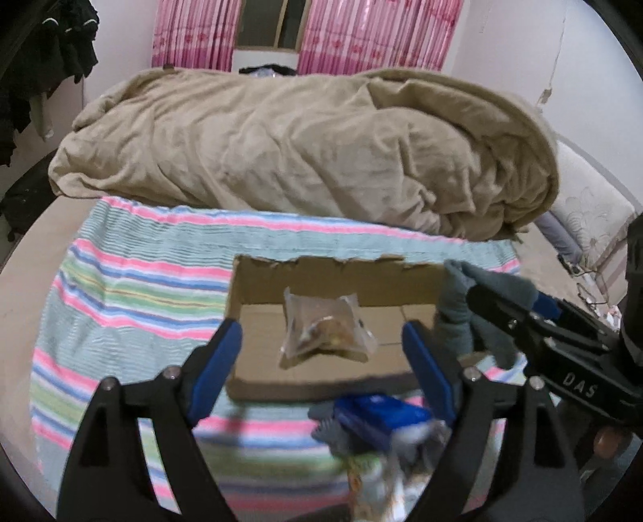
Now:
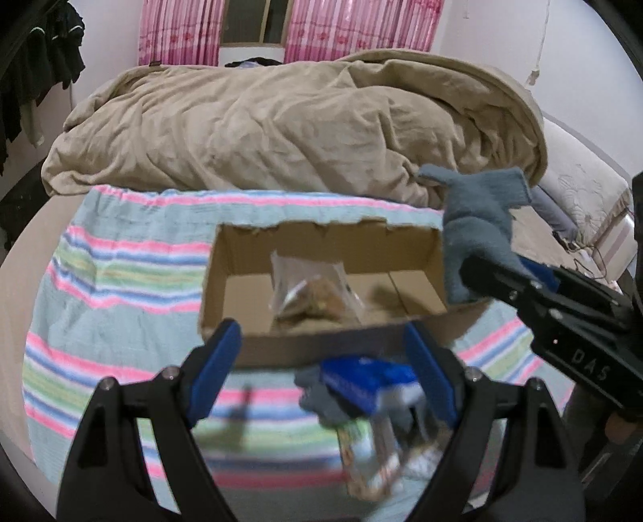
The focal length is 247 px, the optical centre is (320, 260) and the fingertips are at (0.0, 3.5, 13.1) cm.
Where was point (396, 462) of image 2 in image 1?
[400, 489]
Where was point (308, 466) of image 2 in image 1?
[317, 491]
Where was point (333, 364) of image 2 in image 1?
[346, 402]
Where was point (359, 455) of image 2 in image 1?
[367, 484]
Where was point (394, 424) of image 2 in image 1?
[400, 457]
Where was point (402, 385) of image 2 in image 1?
[412, 424]
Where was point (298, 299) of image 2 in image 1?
[312, 339]
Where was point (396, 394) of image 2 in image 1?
[405, 432]
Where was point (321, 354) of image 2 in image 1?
[335, 392]
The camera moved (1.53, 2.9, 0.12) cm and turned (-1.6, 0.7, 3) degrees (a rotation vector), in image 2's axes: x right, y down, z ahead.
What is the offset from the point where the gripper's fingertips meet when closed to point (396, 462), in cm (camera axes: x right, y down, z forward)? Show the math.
Match in image 1: (400, 489)
Lens distortion: too large to triangulate
Depth ≈ 11.2 cm
Right of the camera ≈ 4.9 cm
Down from the camera ≈ 13.0 cm
Offset = (right, down, depth) - fingertips = (4.9, 13.0, 11.2) - (0.0, 3.5, 13.1) = (4.9, 9.5, -1.9) cm
Between the fingers? no
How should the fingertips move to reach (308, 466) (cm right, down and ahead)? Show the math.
Match in image 1: (317, 491)
Lens distortion: too large to triangulate
Depth ≈ 13.8 cm
Right of the camera ≈ -0.9 cm
Down from the camera ≈ 15.6 cm
Offset = (right, down, depth) - fingertips = (-0.9, 15.6, 13.8) - (0.0, 3.5, 13.1) = (-0.9, 12.1, 0.7) cm
Between the fingers? no
